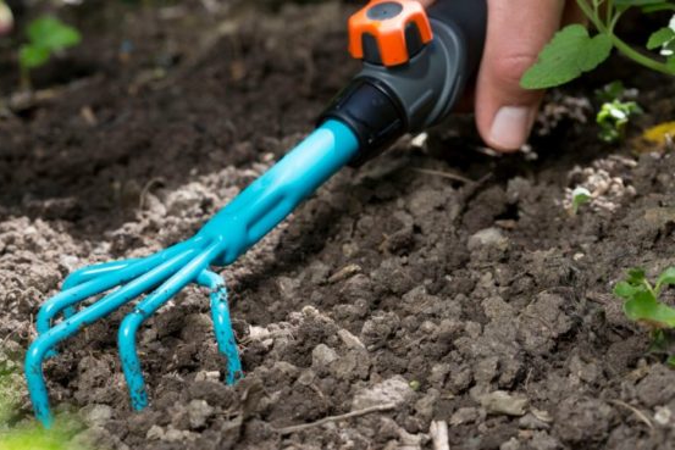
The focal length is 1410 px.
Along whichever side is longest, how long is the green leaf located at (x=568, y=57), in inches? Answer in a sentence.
The span of the green leaf located at (x=568, y=57) along its longest direction is 1.4 inches.
